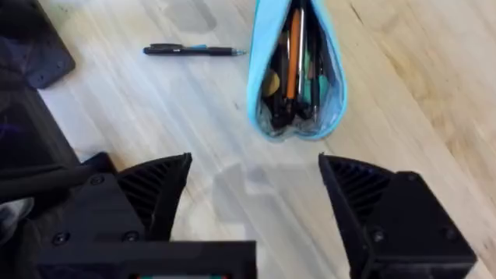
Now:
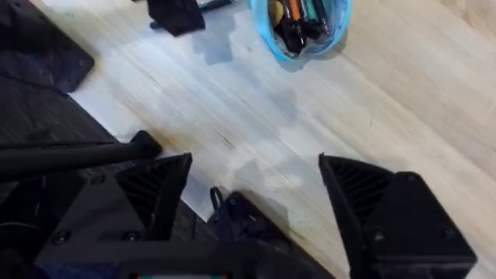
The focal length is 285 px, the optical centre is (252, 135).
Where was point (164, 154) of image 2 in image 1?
hidden
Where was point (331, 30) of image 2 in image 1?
[319, 120]
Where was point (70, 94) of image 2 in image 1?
[39, 91]
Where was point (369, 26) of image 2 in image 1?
[358, 122]
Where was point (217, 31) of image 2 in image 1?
[210, 77]
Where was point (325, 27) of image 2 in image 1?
[315, 116]
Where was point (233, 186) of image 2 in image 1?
[179, 237]
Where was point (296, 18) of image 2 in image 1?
[289, 96]
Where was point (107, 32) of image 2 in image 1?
[98, 40]
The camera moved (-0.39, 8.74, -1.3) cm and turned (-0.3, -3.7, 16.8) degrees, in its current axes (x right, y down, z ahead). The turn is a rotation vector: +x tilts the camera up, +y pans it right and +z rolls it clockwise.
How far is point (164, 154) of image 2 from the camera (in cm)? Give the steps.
Match in image 1: hidden, so can't triangulate
Depth ≈ 43.7 cm
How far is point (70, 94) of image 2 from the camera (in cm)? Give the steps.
Match in image 1: (39, 91)
Lens distortion: small
Corrected for the turn = (39, 91) rotated by (0.3, 3.7, -16.8) degrees = (63, 150)
Shift in y = 150 − 94 = 56 px
Pixels from centre = 150 − 135 = 15 px
Depth = (focal length × move down − pixels from centre × move ahead) / shift = (285 × 8.74 − 15 × (-1.3)) / 56 = (2490.9 − (-19.5)) / 56 = 2510.4 / 56 = 44.8 cm
